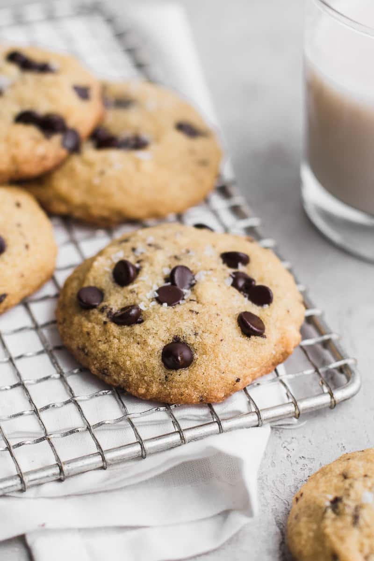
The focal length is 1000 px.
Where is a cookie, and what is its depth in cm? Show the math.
Pixel: (180, 314)
Endpoints: (57, 314), (303, 312)
Span in pixels = sqrt((303 - 57)**2 + (314 - 312)**2) = 246 px
Real span ~ 7.6 cm
Depth = focal length * real span / span in pixels = 1000 * 7.6 / 246 = 30.9 cm
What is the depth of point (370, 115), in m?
0.335
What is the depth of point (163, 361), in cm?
30.0
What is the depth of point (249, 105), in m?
0.446
